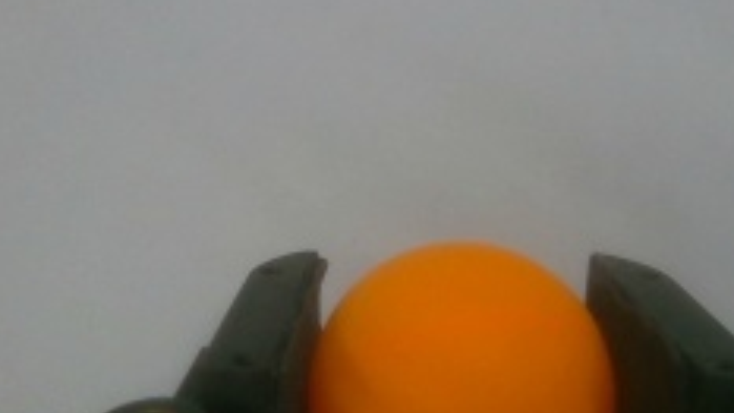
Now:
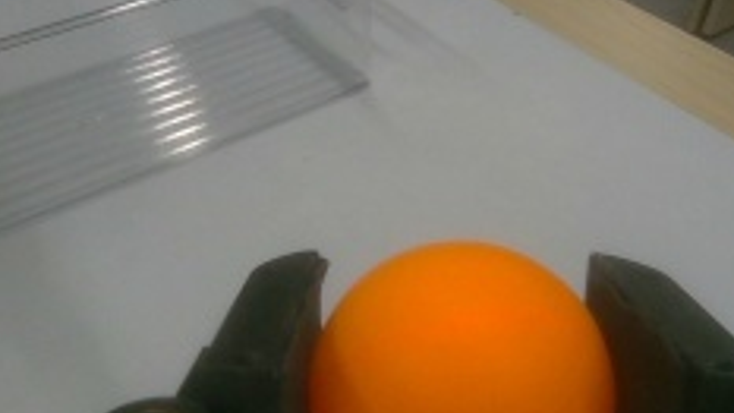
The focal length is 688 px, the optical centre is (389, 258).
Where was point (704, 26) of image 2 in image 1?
out of view
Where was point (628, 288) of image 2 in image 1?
on the gripper
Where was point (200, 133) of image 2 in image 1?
out of view
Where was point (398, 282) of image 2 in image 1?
moved
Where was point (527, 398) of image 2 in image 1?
moved
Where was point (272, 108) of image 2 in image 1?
out of view
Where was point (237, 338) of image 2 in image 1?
on the gripper
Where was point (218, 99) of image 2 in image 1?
out of view
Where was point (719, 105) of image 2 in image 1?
out of view
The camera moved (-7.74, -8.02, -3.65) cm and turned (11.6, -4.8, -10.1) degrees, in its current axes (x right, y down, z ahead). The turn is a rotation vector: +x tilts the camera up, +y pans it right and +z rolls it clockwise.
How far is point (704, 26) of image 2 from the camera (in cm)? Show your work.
Match in image 1: out of view, so can't triangulate
Estimated depth ≈ 163.9 cm
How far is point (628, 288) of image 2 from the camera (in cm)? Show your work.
Match in image 1: it moves with the camera, so can't triangulate
Estimated depth ≈ 8.7 cm
